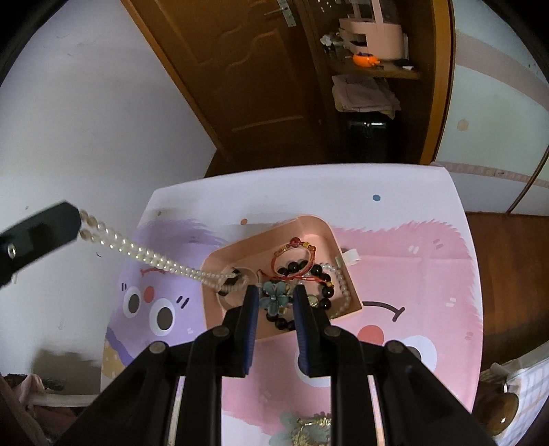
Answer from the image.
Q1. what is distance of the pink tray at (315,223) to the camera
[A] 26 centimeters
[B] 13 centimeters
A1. A

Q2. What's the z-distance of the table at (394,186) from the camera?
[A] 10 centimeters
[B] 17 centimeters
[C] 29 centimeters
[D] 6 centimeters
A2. C

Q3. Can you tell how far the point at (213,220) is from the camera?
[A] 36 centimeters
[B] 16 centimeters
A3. A

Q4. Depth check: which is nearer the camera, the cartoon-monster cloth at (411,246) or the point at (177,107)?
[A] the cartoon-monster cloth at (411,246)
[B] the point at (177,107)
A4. A

